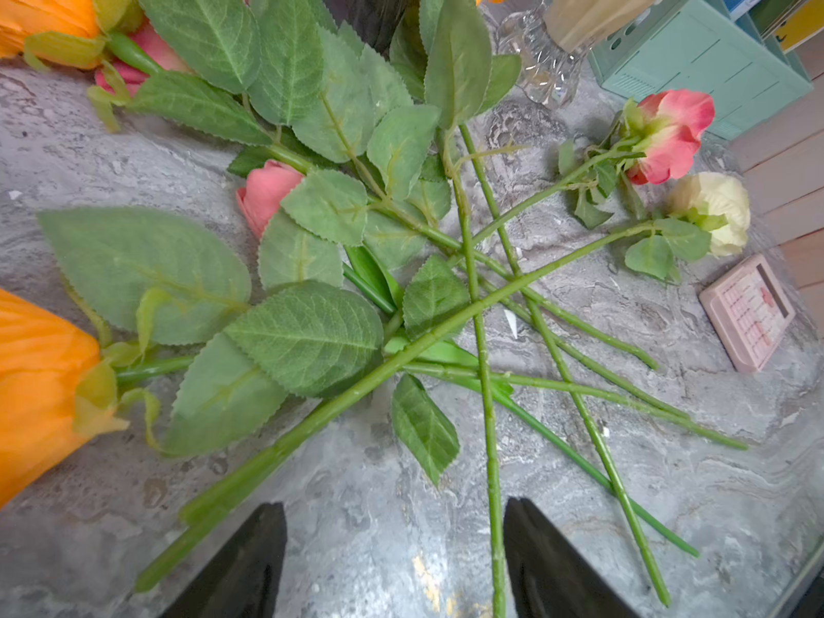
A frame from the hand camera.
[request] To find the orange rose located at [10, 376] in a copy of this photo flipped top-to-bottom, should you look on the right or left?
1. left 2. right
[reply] 1
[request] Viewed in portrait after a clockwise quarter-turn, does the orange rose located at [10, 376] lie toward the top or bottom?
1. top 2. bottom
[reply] 1
